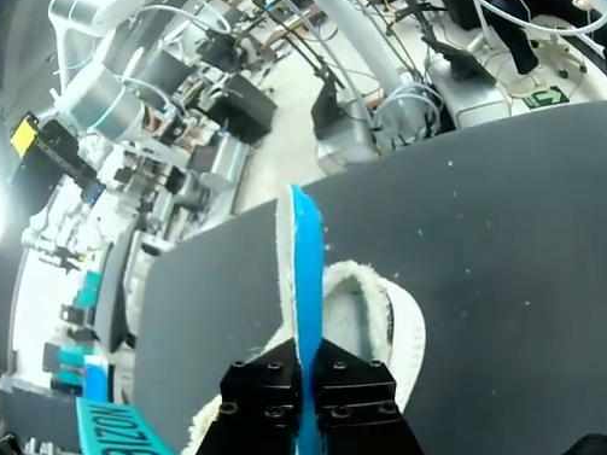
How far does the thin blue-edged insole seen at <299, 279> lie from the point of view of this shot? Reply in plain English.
The thin blue-edged insole seen at <299, 279> lies at roughly 8.5 centimeters from the camera.
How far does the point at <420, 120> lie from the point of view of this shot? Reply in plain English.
The point at <420, 120> lies at roughly 85.6 centimeters from the camera.
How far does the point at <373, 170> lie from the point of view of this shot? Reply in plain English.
The point at <373, 170> lies at roughly 22.8 centimeters from the camera.
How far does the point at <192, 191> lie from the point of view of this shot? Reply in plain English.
The point at <192, 191> lies at roughly 209.6 centimeters from the camera.
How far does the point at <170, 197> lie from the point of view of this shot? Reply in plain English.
The point at <170, 197> lies at roughly 284.5 centimeters from the camera.
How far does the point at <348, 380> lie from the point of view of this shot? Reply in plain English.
The point at <348, 380> lies at roughly 7.1 centimeters from the camera.
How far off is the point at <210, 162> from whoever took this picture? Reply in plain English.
From where the picture was taken, the point at <210, 162> is about 180.5 centimeters away.
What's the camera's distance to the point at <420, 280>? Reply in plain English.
The camera's distance to the point at <420, 280> comes out to 16.0 centimeters.
